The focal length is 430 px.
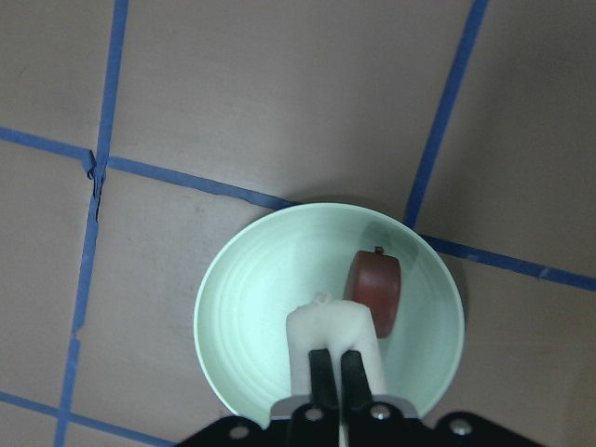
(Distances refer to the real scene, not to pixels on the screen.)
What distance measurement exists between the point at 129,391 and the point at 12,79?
0.882 ft

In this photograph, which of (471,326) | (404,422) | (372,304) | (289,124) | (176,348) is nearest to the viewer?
(404,422)

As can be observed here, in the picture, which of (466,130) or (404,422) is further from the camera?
(466,130)

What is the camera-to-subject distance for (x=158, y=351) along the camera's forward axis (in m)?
0.365

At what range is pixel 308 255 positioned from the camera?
32.7 cm

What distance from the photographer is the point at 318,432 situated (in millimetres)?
106

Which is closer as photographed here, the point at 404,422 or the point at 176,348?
the point at 404,422

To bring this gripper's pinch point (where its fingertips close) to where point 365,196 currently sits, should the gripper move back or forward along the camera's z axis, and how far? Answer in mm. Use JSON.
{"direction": "forward", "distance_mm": 159}

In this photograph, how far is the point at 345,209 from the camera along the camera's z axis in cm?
29.4

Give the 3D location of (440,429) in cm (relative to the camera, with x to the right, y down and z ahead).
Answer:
(3.5, 5.1, 10.7)

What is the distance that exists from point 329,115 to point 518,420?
0.936 feet

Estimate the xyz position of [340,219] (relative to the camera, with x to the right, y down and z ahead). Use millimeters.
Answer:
(28, -4, 309)

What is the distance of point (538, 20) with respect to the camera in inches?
11.09

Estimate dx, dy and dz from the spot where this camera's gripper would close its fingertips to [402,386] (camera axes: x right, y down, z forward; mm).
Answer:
(68, 68, 178)

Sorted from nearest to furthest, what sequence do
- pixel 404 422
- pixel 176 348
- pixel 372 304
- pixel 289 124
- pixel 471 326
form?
pixel 404 422
pixel 372 304
pixel 289 124
pixel 471 326
pixel 176 348

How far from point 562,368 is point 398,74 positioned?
0.257 metres

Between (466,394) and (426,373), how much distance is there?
0.158 ft

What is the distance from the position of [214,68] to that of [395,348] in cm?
25.1

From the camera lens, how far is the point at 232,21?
0.300m

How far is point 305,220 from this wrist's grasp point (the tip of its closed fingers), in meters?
0.163

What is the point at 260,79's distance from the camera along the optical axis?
0.307 metres

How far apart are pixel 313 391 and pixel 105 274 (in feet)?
0.911

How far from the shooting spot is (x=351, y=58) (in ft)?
0.977

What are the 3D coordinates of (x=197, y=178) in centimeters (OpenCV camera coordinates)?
(-7.8, -3.6, 32.8)

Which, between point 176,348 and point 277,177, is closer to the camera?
point 277,177

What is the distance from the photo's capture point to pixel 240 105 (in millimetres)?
312

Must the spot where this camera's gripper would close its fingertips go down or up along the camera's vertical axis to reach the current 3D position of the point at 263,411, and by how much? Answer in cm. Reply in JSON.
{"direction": "down", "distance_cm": 9.2}
